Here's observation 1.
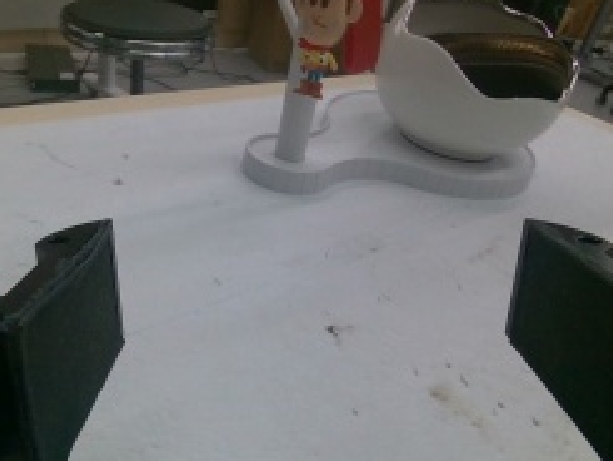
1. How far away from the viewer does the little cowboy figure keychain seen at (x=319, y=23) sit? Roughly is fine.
The z-distance from the camera to the little cowboy figure keychain seen at (x=319, y=23) is 11 in.
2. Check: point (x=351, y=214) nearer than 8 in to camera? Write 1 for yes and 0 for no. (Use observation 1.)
0
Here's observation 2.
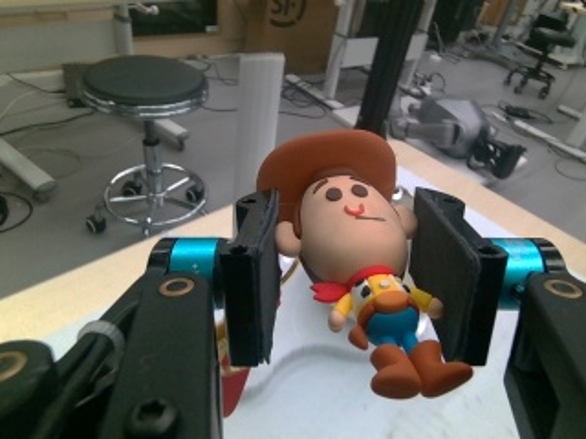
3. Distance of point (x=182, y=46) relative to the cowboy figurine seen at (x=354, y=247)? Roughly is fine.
The distance from the cowboy figurine seen at (x=354, y=247) to point (x=182, y=46) is 109 in.
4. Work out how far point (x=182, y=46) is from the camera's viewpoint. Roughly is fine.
Point (x=182, y=46) appears at a camera distance of 100 in.
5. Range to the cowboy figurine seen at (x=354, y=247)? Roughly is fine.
Measured from the camera, the cowboy figurine seen at (x=354, y=247) is 4 in away.
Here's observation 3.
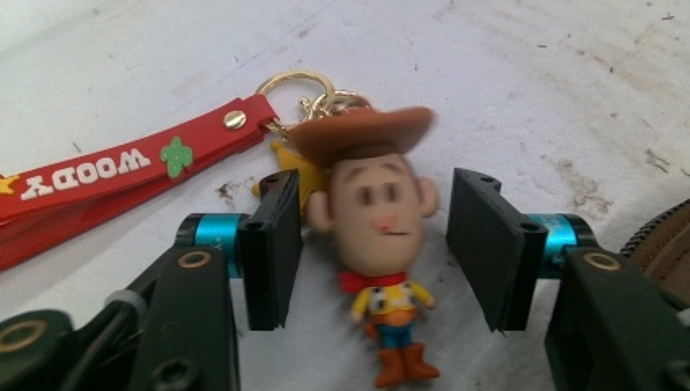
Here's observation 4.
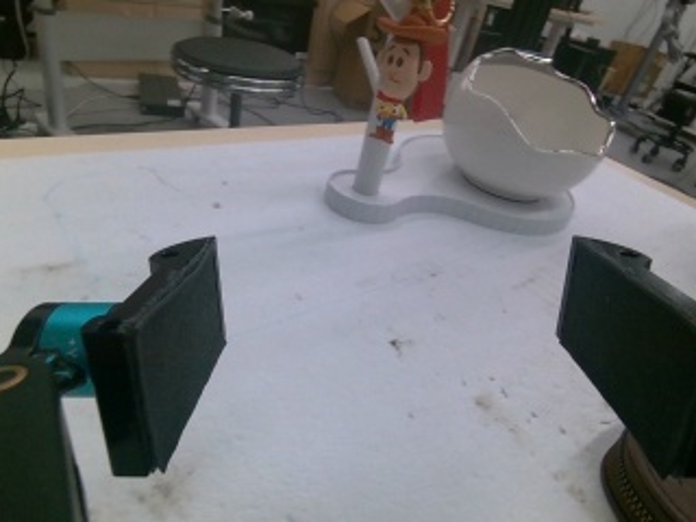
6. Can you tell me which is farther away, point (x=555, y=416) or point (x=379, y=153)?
From the camera's viewpoint, the farther of point (x=555, y=416) and point (x=379, y=153) is point (x=379, y=153).
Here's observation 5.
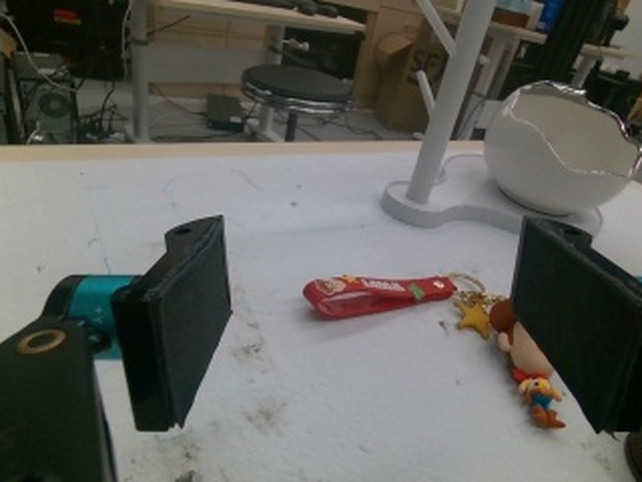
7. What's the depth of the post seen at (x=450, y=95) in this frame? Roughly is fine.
The post seen at (x=450, y=95) lies at roughly 13 in from the camera.
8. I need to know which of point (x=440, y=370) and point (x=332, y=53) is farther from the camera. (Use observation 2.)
As for point (x=440, y=370) and point (x=332, y=53), the farther away is point (x=332, y=53).
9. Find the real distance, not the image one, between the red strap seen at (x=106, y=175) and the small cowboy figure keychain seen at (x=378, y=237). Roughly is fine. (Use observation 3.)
distance from the red strap seen at (x=106, y=175) to the small cowboy figure keychain seen at (x=378, y=237) is roughly 3 in
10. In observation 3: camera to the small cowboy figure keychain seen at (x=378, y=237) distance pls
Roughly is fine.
The small cowboy figure keychain seen at (x=378, y=237) appears at a camera distance of 4 in.
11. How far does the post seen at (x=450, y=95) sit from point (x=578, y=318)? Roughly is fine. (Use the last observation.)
Measured in 3D, the distance from point (x=578, y=318) to the post seen at (x=450, y=95) is 11 in.
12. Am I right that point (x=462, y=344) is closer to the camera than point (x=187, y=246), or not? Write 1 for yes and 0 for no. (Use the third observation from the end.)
0
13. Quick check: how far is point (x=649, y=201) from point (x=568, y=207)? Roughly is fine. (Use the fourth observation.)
The distance of point (x=649, y=201) from point (x=568, y=207) is about 7 in.
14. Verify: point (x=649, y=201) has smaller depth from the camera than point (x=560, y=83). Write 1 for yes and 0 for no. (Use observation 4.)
0
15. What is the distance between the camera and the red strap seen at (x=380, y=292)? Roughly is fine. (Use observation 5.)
The z-distance from the camera to the red strap seen at (x=380, y=292) is 10 in.
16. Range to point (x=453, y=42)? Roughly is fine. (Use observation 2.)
Measured from the camera, point (x=453, y=42) is 146 in away.
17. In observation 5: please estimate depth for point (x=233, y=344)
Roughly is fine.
Point (x=233, y=344) appears at a camera distance of 9 in.
